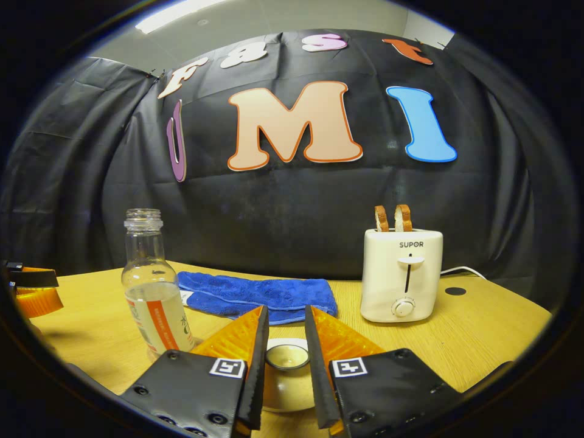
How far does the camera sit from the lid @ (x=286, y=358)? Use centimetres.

Roughly 8.8cm from the viewpoint.

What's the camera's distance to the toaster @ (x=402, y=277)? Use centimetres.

Roughly 23.3cm from the viewpoint.

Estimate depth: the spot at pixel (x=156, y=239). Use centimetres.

That's 15.2cm.

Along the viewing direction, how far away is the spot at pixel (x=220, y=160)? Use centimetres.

The camera is 53.7cm from the spot at pixel (x=220, y=160).

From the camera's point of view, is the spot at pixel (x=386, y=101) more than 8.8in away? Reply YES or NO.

YES.

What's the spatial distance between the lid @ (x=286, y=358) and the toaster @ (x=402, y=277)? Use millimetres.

Around 217mm.

